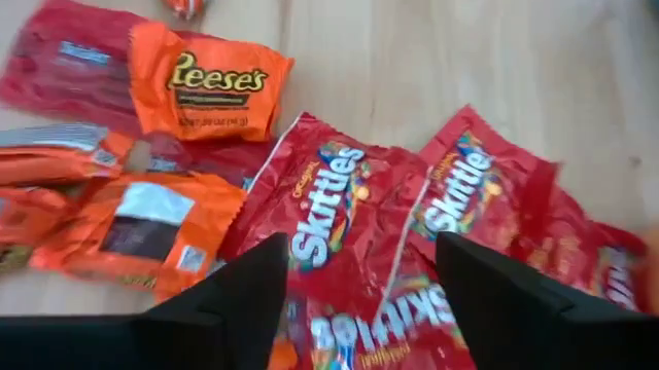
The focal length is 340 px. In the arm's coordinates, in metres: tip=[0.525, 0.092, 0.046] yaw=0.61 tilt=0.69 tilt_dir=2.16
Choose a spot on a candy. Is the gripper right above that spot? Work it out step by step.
Candy: at (340, 206)
Going straight down, the gripper lands at: (357, 253)
Gap right in the picture: about -0.006 m
Gap up in the picture: about 0.019 m
Picture right, in the arm's axes = (cos(yaw), sin(yaw)) = (cos(0.61), sin(0.61)) = (0.820, 0.573)
Picture up, in the arm's axes = (-sin(yaw), cos(yaw)) = (-0.573, 0.820)
Move = gap right * picture right + gap up * picture up = -0.006 * (0.820, 0.573) + 0.019 * (-0.573, 0.820) = (-0.016, 0.012) m
New position = tip + move = (0.525, 0.092) + (-0.016, 0.012) = (0.509, 0.104) m
Distance to move = sqrt((-0.016)^2 + 0.012^2) = 0.02000 m
Lined up (within 0.02 m)? 0.02000 >= 0.02, so no
